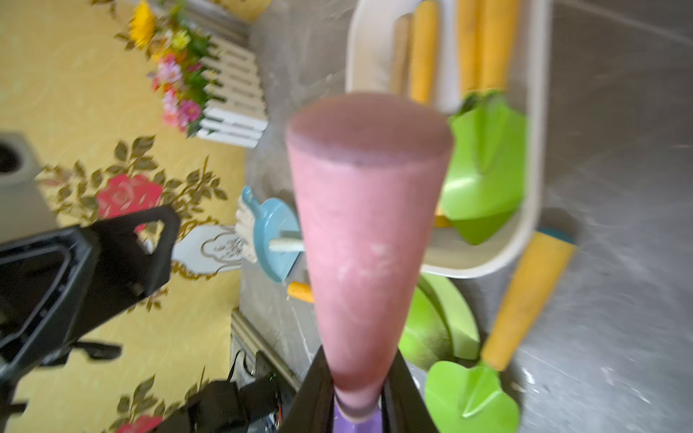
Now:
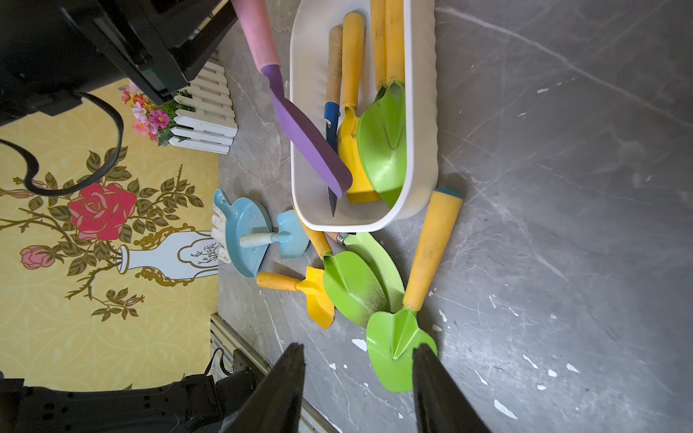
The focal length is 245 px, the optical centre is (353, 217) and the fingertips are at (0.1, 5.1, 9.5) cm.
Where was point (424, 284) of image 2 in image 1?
[514, 342]
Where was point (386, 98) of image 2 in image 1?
[477, 111]
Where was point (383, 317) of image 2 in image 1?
[454, 369]
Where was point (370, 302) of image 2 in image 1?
[429, 342]
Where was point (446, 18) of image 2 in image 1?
[562, 12]
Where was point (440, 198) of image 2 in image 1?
[549, 244]
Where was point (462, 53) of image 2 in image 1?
[586, 58]
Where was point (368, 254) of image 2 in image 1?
[428, 285]
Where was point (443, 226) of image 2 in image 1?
[547, 277]
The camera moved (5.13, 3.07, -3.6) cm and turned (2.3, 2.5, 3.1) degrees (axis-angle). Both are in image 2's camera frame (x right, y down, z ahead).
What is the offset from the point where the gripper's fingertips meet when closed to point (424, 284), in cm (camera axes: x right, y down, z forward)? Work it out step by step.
In image 1: (514, 342)
Lens distortion: small
With the camera's turn undone = (514, 342) rotated by (-2.3, -2.5, -3.1) degrees = (509, 342)
Shift in x = 509 - 424 = 85 px
Pixels from centre = 509 - 353 = 156 px
Depth = (focal length × move right - pixels from centre × move ahead) / shift = (245 × 5.13 - 156 × (-3.6)) / 85 = (1256.85 - (-561.6)) / 85 = 1818.45 / 85 = 21.4 cm
Right of the camera ≈ 6.2 cm
Down from the camera ≈ 5.5 cm
From the fingertips = (right, down, depth) - fingertips = (6.2, 5.5, 21.4) - (0.1, 5.1, 9.5) = (6.1, 0.4, 11.9) cm
If I closed now, would that point be between the fingertips? no
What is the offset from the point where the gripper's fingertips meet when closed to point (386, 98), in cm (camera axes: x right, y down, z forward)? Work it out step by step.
In image 1: (477, 111)
Lens distortion: small
With the camera's turn undone = (477, 111) rotated by (-2.3, -2.5, -3.1) degrees = (457, 118)
Shift in x = 457 - 386 = 71 px
Pixels from centre = 457 - 353 = 104 px
Depth = (focal length × move right - pixels from centre × move ahead) / shift = (245 × 5.13 - 104 × (-3.6)) / 71 = (1256.85 - (-374.4)) / 71 = 1631.25 / 71 = 23.0 cm
Right of the camera ≈ 3.1 cm
Down from the camera ≈ -10.5 cm
From the fingertips = (right, down, depth) - fingertips = (3.1, -10.5, 23.0) - (0.1, 5.1, 9.5) = (3.0, -15.6, 13.5) cm
If I closed now, would that point be between the fingertips? no
